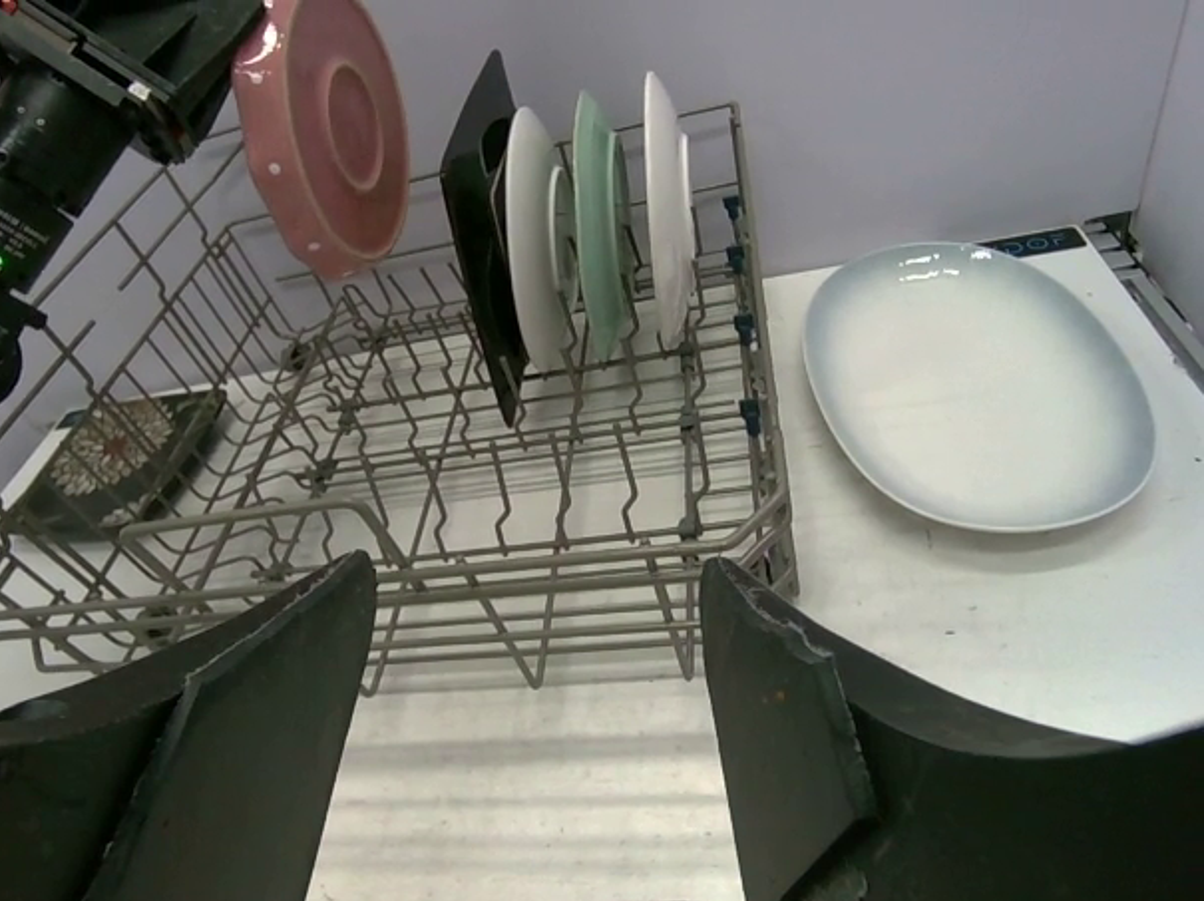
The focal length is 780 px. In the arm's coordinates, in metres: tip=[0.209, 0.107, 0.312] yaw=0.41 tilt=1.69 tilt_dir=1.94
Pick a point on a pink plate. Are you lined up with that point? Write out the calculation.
Pink plate: at (317, 90)
Spot straight below the gripper: below the image
Error right in the image ≈ -0.139 m
Error up in the image ≈ 0.377 m
Image right, in the arm's axes = (cos(yaw), sin(yaw)) = (cos(0.41), sin(0.41)) = (0.917, 0.399)
Image up, in the arm's axes = (-sin(yaw), cos(yaw)) = (-0.399, 0.917)
Move = error right × image right + error up × image up = -0.139 × (0.917, 0.399) + 0.377 × (-0.399, 0.917) = (-0.278, 0.290) m
Target = tip + move = (0.209, 0.107) + (-0.278, 0.290) = (-0.069, 0.397) m
Length of the move = √((-0.278)² + 0.290²) = 0.402 m
Lined up (within 0.02 m)? 0.402 ≥ 0.02, so no
